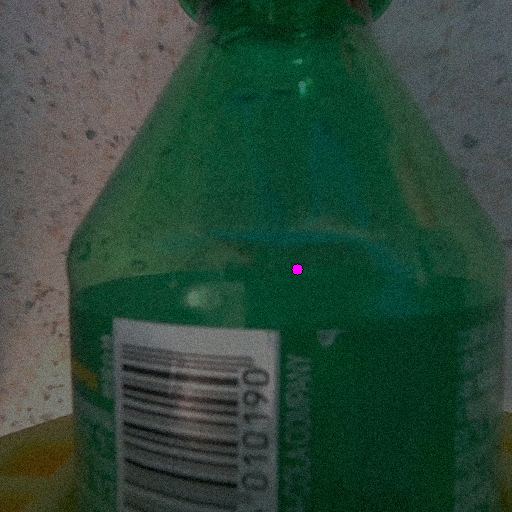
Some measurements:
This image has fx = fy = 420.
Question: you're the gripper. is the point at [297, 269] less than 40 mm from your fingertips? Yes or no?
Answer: no

